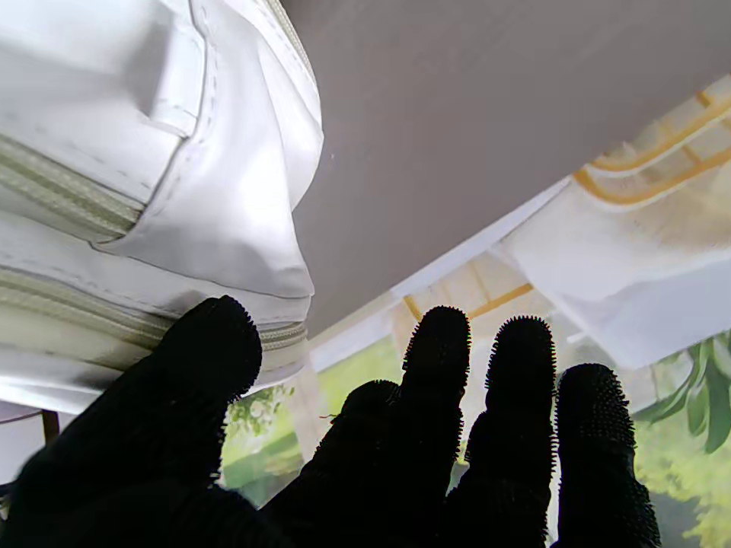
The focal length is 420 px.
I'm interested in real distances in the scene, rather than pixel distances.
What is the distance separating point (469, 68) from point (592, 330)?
1.237 feet

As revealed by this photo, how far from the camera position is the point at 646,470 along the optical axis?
0.467 meters

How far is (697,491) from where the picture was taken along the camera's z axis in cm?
43.9

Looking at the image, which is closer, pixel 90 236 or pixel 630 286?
pixel 90 236

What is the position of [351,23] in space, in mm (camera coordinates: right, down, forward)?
(-6, -118, 200)

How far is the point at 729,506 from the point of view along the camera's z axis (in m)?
0.424

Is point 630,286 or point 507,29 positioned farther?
point 630,286

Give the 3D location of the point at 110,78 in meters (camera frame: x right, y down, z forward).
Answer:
(-0.057, -0.043, 0.096)

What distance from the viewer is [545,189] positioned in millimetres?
472

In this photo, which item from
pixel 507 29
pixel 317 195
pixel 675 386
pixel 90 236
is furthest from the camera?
pixel 675 386

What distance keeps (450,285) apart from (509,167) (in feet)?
0.766

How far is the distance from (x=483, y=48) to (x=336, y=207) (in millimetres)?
160

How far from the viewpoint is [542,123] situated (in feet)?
1.103

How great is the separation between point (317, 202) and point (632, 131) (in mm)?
312

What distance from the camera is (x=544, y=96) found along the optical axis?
0.989 feet

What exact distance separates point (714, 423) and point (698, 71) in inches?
14.17

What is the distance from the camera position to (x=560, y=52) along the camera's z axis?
0.264 m

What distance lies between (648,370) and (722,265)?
137 millimetres

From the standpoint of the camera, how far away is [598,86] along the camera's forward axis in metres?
0.311

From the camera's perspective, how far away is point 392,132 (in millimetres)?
285

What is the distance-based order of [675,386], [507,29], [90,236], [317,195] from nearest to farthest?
[90,236]
[507,29]
[317,195]
[675,386]

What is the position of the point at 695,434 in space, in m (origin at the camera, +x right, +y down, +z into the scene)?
(0.368, 0.179, 0.443)

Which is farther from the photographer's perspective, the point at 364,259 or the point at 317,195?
the point at 364,259
